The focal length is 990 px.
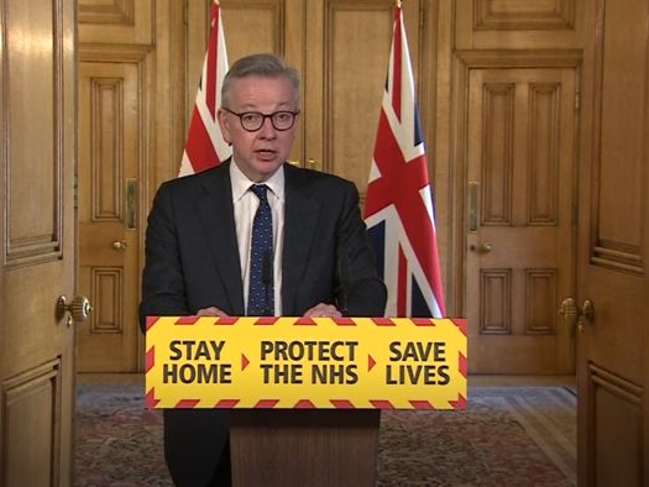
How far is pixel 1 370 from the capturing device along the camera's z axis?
7.61 ft

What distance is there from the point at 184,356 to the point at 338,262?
747mm

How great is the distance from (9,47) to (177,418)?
3.22 feet

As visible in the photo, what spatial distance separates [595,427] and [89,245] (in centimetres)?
425

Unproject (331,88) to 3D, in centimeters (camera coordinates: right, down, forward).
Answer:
(5, -100, 638)

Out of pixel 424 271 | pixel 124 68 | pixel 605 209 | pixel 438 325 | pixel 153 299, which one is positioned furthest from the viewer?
pixel 124 68

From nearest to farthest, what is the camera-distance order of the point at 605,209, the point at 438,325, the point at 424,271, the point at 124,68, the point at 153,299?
the point at 438,325, the point at 153,299, the point at 605,209, the point at 424,271, the point at 124,68

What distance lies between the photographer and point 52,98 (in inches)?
107

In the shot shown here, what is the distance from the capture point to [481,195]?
21.4 ft

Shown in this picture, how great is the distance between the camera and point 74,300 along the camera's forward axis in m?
2.78

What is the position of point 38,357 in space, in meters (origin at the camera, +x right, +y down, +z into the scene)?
(-0.75, 0.30, 2.58)

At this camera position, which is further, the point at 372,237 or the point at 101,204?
the point at 101,204

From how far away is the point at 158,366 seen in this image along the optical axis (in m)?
1.41

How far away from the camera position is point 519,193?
259 inches

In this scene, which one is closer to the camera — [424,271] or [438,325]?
[438,325]

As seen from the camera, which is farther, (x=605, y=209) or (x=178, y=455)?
(x=605, y=209)

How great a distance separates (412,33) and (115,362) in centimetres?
287

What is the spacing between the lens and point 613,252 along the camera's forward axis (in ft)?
8.69

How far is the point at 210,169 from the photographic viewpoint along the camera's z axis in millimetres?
2235

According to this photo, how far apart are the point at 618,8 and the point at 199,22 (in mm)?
4042

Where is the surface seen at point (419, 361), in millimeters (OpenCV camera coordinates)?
(136, 169, 1427)

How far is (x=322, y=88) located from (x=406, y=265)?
1.92 metres

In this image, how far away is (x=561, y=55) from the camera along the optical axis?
6465mm
